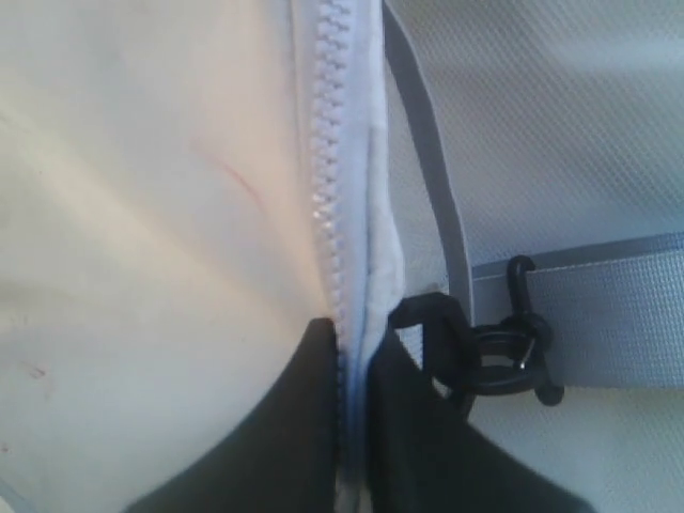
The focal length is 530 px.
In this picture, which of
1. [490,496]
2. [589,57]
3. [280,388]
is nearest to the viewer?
[490,496]

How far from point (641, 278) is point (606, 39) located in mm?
80

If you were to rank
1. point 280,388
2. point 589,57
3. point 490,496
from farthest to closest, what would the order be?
point 589,57 > point 280,388 > point 490,496

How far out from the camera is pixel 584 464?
207mm

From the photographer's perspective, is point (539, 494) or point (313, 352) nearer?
point (539, 494)

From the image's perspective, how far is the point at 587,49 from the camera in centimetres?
18.1

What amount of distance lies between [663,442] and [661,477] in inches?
0.51

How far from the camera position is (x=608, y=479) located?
203 millimetres

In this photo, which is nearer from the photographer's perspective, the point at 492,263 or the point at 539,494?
the point at 539,494

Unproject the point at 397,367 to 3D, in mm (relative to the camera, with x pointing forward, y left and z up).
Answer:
(95, -10, -24)

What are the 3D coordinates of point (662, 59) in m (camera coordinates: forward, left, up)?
(0.174, -0.106, 0.057)

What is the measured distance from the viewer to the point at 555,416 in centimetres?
21.1

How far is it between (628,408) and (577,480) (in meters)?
0.037

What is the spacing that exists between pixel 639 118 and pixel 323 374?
0.490 ft

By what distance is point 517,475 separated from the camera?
0.064m

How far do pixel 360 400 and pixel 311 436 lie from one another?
2.1cm

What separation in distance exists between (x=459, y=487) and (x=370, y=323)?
1.76 inches

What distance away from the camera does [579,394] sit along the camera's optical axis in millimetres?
205

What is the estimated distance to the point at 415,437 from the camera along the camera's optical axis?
73 millimetres

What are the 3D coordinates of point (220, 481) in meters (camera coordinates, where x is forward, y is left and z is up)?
(0.062, 0.014, -0.029)

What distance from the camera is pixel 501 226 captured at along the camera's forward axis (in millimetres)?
205

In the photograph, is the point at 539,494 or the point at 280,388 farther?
the point at 280,388

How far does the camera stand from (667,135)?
0.176m
